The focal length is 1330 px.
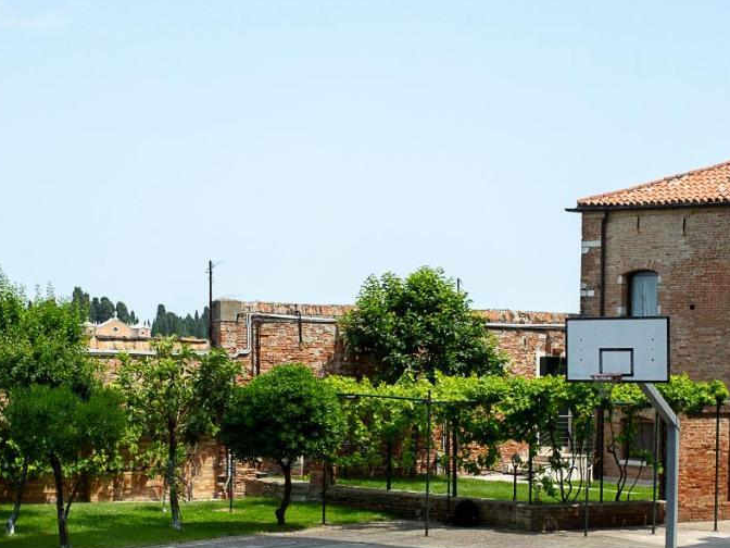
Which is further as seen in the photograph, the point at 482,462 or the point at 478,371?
the point at 478,371

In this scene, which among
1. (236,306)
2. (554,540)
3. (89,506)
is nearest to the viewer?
(554,540)

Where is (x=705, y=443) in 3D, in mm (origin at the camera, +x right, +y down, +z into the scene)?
(6450, 3206, 25600)

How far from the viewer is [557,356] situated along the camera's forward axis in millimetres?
39718

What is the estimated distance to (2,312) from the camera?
25.3m

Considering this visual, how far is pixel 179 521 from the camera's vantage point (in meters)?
22.4

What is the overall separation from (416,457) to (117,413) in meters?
11.7

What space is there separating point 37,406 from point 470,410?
863 centimetres

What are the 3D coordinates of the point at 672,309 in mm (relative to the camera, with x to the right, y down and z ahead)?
(7888, 907, 34566)

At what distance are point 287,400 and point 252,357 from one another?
31.8ft

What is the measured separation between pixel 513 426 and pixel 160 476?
8.31 m

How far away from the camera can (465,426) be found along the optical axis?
80.4 feet

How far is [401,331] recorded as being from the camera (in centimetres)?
3532

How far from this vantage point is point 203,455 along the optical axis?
95.8ft

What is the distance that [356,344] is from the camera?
35.3m

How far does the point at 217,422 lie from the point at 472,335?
48.2ft

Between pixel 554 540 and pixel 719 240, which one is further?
pixel 719 240

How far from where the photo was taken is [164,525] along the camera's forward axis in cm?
2332

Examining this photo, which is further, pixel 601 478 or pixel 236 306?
pixel 236 306

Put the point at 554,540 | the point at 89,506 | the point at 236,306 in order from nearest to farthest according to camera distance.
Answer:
the point at 554,540
the point at 89,506
the point at 236,306

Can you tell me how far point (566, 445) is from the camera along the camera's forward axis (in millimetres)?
25295

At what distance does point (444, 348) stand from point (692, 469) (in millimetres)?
11326

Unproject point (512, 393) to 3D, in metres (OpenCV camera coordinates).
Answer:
(2.65, 2.15, 24.15)
